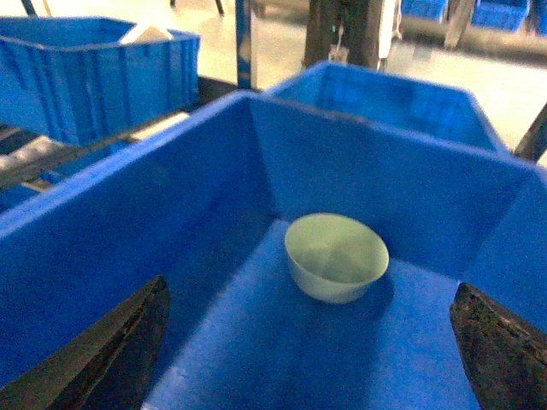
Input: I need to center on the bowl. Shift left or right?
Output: Right
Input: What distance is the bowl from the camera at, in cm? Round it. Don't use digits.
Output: Forty-five centimetres
